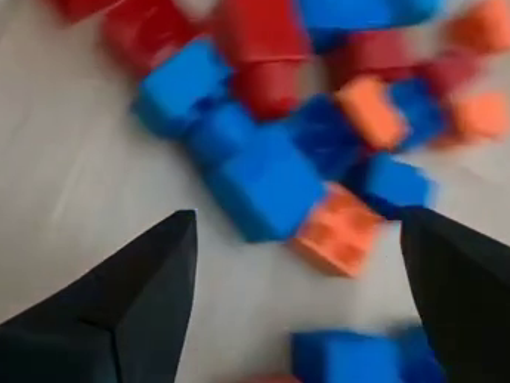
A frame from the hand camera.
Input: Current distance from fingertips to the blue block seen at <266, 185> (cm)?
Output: Approximately 8.3 cm.
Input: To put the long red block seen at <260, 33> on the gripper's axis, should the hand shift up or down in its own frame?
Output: Up.
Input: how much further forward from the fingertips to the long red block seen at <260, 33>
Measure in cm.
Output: Approx. 11.8 cm.
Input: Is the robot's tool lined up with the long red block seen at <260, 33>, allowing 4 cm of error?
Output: Yes
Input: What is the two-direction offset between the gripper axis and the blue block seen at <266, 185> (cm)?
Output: 0.3 cm left and 2.7 cm down.
